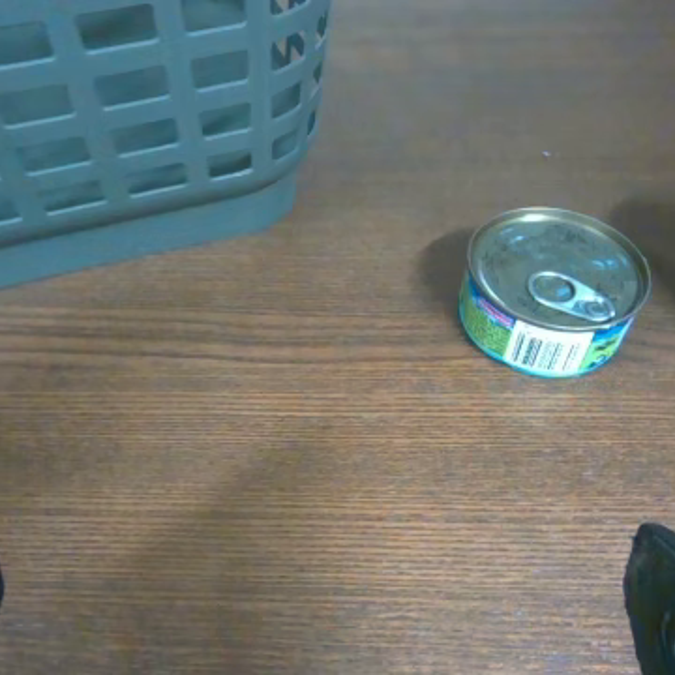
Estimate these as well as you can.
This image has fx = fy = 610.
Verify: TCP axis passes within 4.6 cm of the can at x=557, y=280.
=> Nope.
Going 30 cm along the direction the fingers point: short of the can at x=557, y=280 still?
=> Nope.
